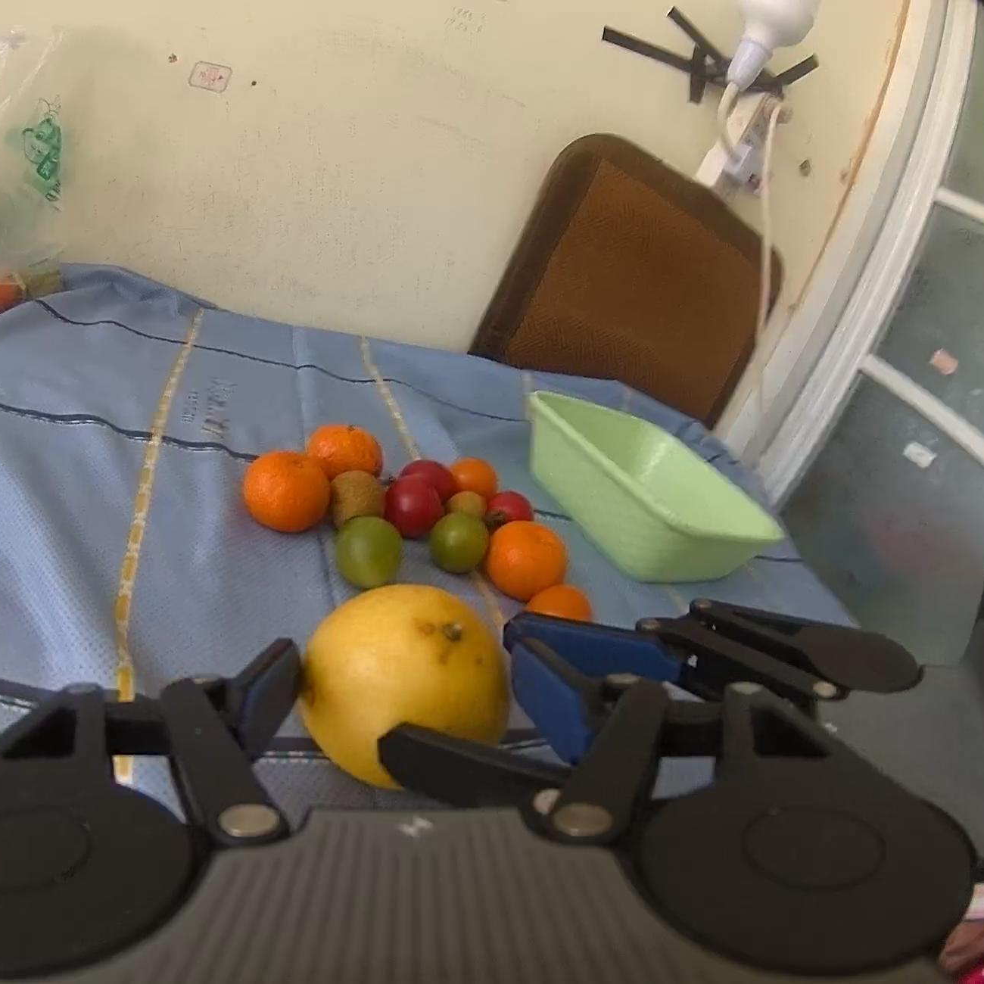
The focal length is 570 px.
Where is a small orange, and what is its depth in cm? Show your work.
Location: (285, 490)
Opposite edges: (243, 482), (328, 499)
Apparent span = sqrt((328 - 243)^2 + (499 - 482)^2) = 87 px
Physical span ≈ 3.9 cm
Distance = focal length * physical span / apparent span = 570 * 3.9 / 87 = 25.6 cm
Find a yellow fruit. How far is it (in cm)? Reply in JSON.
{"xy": [403, 654], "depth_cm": 14.8}
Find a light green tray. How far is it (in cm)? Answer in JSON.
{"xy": [651, 503], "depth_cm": 30.0}
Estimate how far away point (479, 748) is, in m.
0.122
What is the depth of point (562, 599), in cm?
24.6
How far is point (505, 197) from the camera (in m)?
0.482
